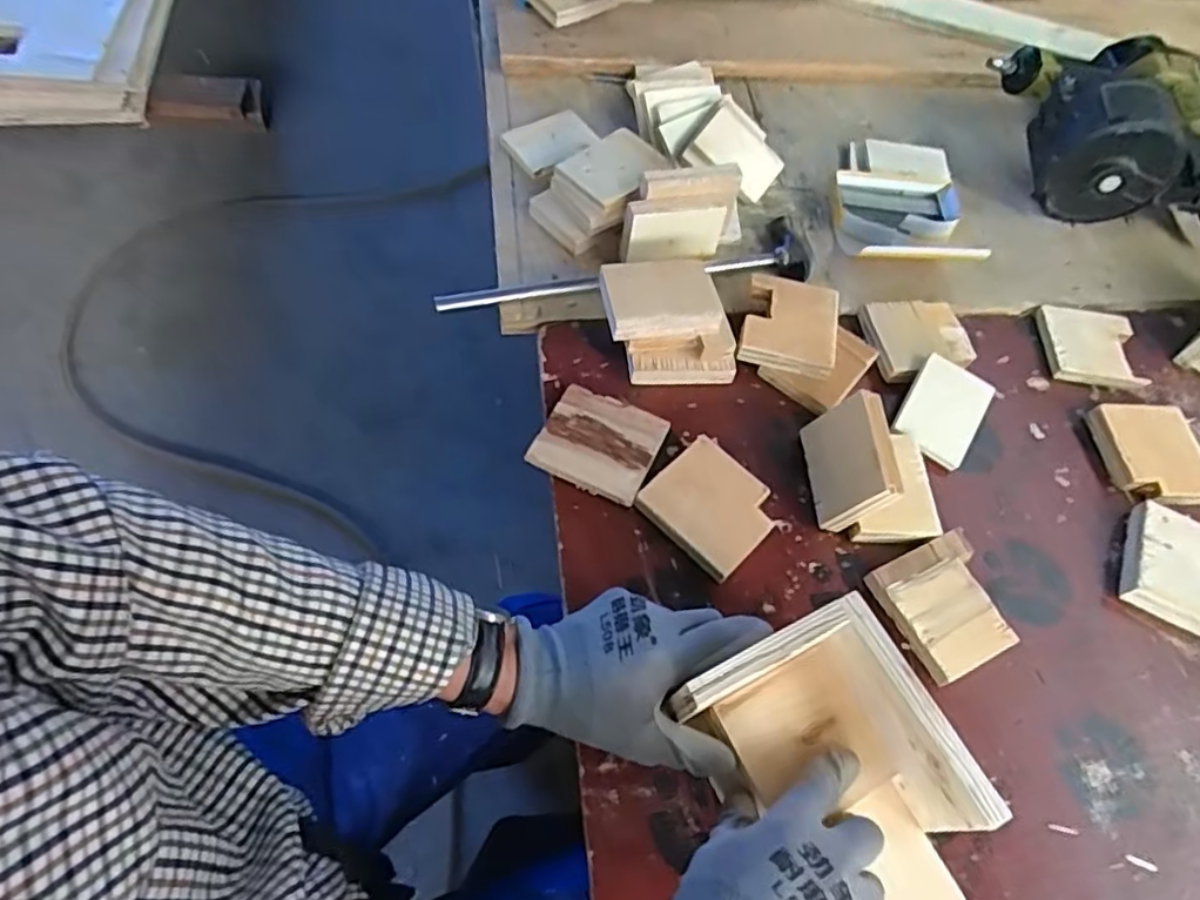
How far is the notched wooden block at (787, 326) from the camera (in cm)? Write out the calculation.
Endpoints: (741, 328), (836, 347)
Physical span ≈ 8.7 cm
Span in pixels = √((836 - 741)² + (347 - 328)²) = 97 px
Focal length ≈ 710 px
Distance from the camera = focal length · physical span / span in pixels = 710 · 8.7 / 97 = 63.7 cm
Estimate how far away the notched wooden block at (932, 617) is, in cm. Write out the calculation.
Endpoints: (910, 551), (978, 668)
Physical span ≈ 10.2 cm
Span in pixels = √((978 - 910)² + (668 - 551)²) = 135 px
Distance from the camera = focal length · physical span / span in pixels = 710 · 10.2 / 135 = 53.6 cm
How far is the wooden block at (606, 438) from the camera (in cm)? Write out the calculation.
Endpoints: (546, 420), (651, 468)
Physical span ≈ 9.4 cm
Span in pixels = √((651 - 546)² + (468 - 420)²) = 115 px
Distance from the camera = focal length · physical span / span in pixels = 710 · 9.4 / 115 = 58.0 cm
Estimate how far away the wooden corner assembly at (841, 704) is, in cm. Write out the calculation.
Endpoints: (831, 602), (991, 831)
Physical span ≈ 16.6 cm
Span in pixels = √((991 - 831)² + (831 - 602)²) = 279 px
Distance from the camera = focal length · physical span / span in pixels = 710 · 16.6 / 279 = 42.2 cm
